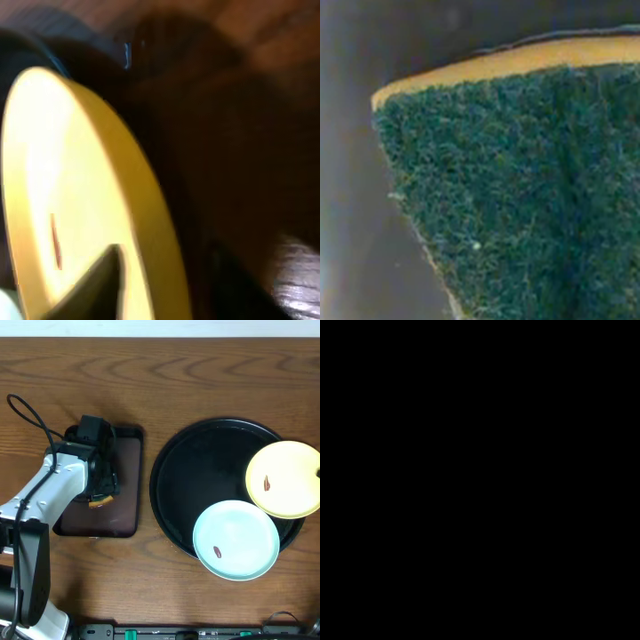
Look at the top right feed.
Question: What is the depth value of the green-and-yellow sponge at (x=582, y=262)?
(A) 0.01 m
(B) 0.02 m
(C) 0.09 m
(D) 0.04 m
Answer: (C) 0.09 m

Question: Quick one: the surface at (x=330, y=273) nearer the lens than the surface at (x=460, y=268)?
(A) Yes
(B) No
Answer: (B) No

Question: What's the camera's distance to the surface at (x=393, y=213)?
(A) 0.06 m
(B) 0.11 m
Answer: (B) 0.11 m

